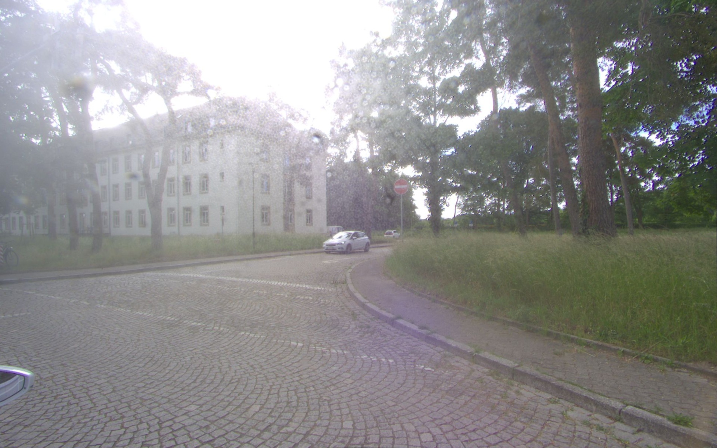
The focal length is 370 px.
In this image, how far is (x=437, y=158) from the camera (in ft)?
60.6

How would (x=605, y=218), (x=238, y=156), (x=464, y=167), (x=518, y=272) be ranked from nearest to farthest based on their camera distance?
(x=518, y=272)
(x=605, y=218)
(x=464, y=167)
(x=238, y=156)

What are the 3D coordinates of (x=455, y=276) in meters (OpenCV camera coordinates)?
(2.15, 0.98, 8.15)

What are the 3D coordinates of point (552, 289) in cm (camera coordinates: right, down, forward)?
(312, 90, 591)

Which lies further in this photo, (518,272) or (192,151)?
(192,151)

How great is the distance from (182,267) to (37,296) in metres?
7.62

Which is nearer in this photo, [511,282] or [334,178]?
[511,282]

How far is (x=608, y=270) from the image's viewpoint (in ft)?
20.2

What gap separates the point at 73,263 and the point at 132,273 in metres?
3.00

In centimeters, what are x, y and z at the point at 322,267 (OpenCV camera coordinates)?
(-155, 150, 1576)

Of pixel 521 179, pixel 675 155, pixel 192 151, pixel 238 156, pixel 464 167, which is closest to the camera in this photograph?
pixel 675 155

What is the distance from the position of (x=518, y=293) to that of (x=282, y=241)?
2162 centimetres

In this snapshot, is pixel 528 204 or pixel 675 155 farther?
pixel 528 204

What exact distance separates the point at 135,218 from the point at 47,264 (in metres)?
37.7

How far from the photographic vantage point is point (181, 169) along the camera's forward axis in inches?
1706

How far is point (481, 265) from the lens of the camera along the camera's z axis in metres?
7.29

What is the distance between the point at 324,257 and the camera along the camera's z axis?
2047 centimetres

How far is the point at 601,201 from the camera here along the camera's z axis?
9.48 m

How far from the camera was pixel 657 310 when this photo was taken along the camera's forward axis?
15.3ft

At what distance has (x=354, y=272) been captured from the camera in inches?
511

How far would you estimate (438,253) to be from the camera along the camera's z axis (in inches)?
391

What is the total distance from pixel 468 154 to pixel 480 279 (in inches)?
418

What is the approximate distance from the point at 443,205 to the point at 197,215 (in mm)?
32153
